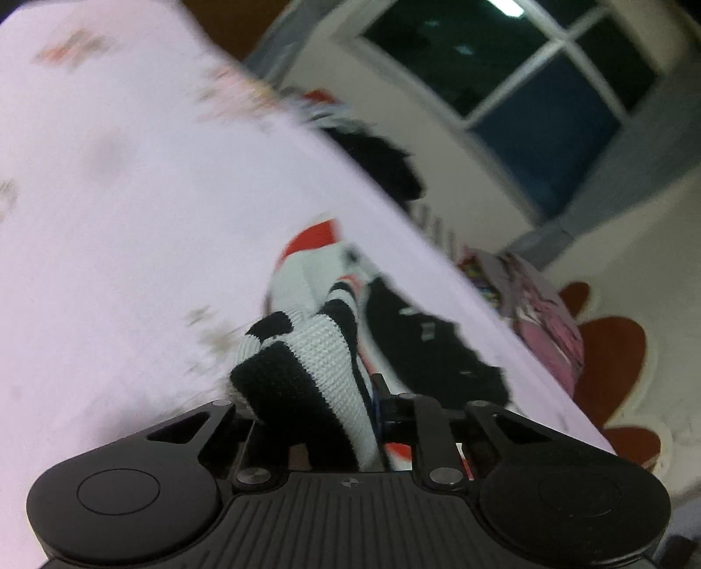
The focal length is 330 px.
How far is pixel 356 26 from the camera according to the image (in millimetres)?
1312

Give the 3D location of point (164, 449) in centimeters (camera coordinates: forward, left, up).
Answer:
(6.4, 4.5, -3.5)

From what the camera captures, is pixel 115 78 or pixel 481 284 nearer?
pixel 115 78

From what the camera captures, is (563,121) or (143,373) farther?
(563,121)

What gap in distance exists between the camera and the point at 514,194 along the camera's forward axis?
1689mm

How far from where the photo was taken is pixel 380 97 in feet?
4.987

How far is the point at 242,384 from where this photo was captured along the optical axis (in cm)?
7.8

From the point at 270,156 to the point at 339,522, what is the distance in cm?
39.0

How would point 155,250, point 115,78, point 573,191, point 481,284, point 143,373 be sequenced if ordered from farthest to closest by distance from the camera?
point 573,191
point 481,284
point 115,78
point 155,250
point 143,373

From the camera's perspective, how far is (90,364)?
0.116 meters

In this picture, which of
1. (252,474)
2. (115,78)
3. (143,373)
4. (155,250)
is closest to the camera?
(252,474)

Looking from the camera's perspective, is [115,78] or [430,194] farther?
[430,194]

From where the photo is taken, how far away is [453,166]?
165.4cm

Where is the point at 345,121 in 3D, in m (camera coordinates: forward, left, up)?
(1.179, 0.025, 0.736)

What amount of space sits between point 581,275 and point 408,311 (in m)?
1.958

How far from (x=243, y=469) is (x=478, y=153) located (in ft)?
6.382

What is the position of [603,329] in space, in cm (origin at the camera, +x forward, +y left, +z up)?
(128.8, -127.7, -12.8)

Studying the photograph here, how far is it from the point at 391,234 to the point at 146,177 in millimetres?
336

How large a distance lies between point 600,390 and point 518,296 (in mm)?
620

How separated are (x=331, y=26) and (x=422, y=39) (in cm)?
51.2

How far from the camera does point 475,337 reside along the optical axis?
17.78 inches

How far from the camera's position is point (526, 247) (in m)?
1.709

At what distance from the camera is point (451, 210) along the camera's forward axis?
5.774 ft
